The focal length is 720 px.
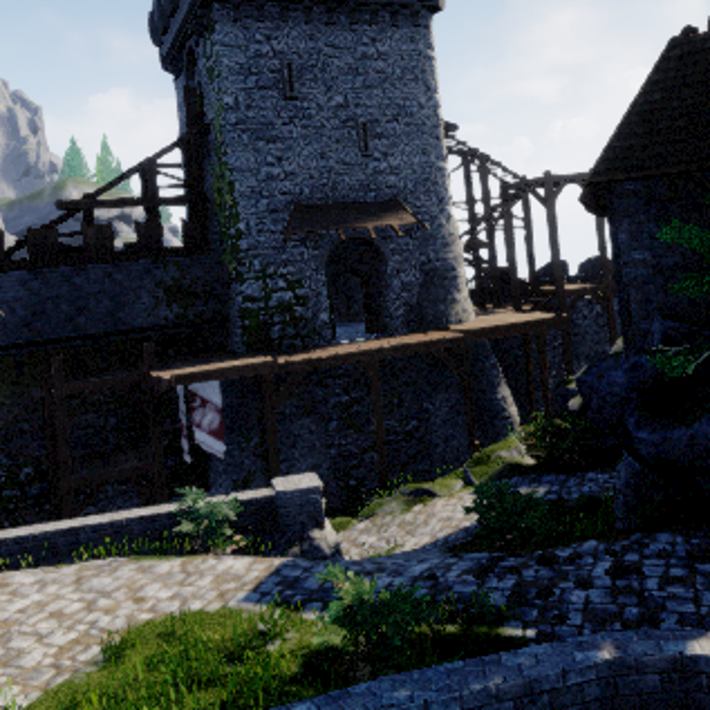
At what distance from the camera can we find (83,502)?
24.7m

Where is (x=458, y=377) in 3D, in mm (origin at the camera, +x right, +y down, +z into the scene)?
(4262, 658, 30837)

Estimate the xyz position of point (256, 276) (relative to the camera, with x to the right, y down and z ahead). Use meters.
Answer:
(-3.87, -3.21, 27.69)

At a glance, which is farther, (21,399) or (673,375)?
(21,399)

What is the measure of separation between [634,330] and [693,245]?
340 cm

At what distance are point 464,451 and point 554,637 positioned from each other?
21309 millimetres

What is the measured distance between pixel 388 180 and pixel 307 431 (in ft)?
35.2

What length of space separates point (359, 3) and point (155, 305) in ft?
49.3

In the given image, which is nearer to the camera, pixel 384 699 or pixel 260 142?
pixel 384 699

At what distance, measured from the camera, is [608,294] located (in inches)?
1471

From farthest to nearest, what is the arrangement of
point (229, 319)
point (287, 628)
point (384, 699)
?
1. point (229, 319)
2. point (287, 628)
3. point (384, 699)

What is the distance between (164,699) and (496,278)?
102 feet

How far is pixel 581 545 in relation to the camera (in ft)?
40.8

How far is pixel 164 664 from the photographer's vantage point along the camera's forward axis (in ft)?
32.1

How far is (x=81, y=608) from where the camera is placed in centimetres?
1149

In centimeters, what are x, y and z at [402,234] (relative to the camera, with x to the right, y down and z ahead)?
(189, -510, 2892)

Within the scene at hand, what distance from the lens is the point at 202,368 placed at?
24.8 meters

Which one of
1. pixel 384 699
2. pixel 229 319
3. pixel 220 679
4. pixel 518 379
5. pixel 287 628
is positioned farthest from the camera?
pixel 518 379

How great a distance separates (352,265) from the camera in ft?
98.8

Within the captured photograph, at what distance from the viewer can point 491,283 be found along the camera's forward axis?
1470 inches

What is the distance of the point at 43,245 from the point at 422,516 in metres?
17.4

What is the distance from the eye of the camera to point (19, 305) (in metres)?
25.8

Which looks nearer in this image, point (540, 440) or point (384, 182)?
point (540, 440)
